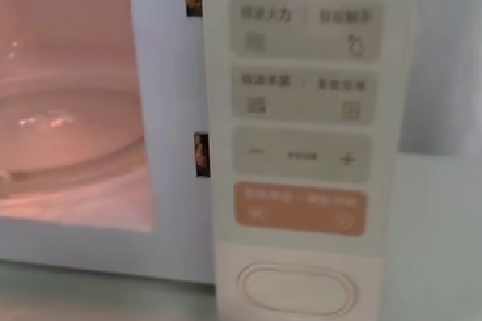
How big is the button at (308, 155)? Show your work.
Physical span: about 5.7 cm
Endpoints: (234, 149), (370, 160)
Apparent span = sqrt((370 - 234)^2 + (160 - 149)^2) = 136 px
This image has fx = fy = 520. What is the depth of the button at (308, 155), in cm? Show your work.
Distance = focal length * physical span / apparent span = 520 * 5.7 / 136 = 21.8 cm
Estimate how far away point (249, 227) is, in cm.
23.7
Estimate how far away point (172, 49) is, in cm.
20.8
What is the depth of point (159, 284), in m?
0.311
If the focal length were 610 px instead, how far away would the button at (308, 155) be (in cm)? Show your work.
Distance = focal length * physical span / apparent span = 610 * 5.7 / 136 = 25.6 cm
